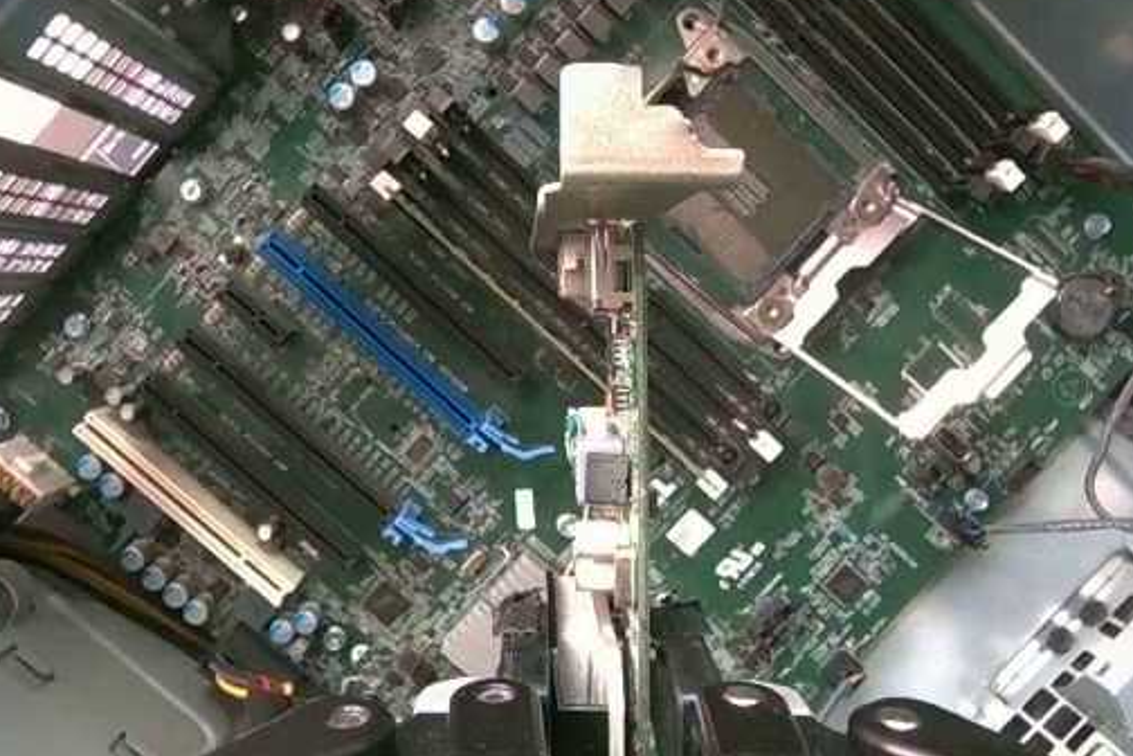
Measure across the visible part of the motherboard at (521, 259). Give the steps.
True size ≈ 29.6 cm
Edge pixels: (232, 9), (912, 598)
Size in pixels = √((912 - 232)² + (598 - 9)²) = 900 px
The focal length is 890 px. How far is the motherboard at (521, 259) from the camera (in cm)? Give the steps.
Depth = focal length × true size / size in pixels = 890 × 29.6 / 900 = 29.3 cm
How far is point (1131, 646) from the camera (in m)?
0.232
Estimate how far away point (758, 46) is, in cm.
28.6
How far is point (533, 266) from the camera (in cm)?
28.6
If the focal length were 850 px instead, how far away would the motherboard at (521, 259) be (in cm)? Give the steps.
Depth = focal length × true size / size in pixels = 850 × 29.6 / 900 = 28.0 cm
